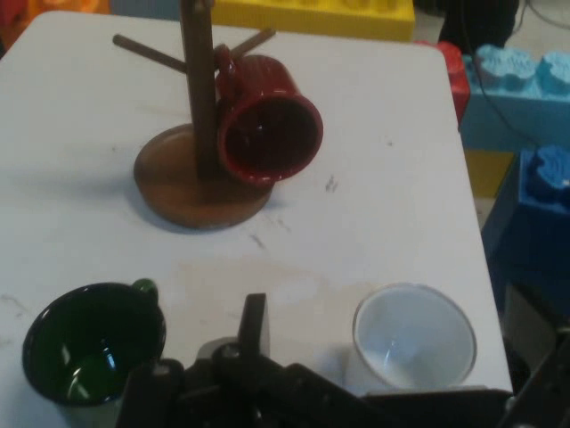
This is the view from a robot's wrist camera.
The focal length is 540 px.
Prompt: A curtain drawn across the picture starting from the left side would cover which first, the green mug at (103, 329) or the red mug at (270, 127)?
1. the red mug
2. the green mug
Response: 2. the green mug

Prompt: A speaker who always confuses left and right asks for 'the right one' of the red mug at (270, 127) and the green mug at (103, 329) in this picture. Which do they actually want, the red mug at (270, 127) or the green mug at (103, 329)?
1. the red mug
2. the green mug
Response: 2. the green mug

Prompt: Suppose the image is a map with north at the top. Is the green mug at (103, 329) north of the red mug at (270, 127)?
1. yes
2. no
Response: 2. no

